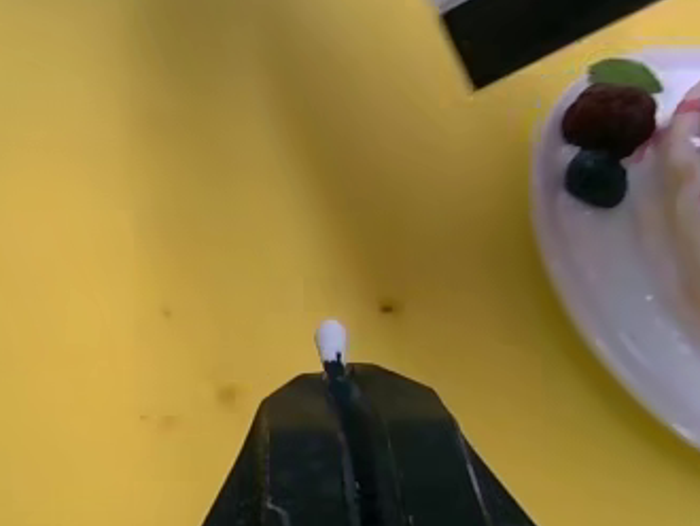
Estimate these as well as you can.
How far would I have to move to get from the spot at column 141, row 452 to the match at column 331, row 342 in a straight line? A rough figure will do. 7 centimeters.
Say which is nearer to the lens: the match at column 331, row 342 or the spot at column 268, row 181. The match at column 331, row 342.
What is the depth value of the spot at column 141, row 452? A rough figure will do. 16 centimeters.
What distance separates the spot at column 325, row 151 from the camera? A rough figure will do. 21 centimeters.
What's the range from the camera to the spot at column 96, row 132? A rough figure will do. 20 centimeters.
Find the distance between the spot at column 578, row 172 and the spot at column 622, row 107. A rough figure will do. 2 centimeters.
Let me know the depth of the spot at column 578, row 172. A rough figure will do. 20 centimeters.
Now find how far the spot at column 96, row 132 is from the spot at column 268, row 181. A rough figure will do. 4 centimeters.
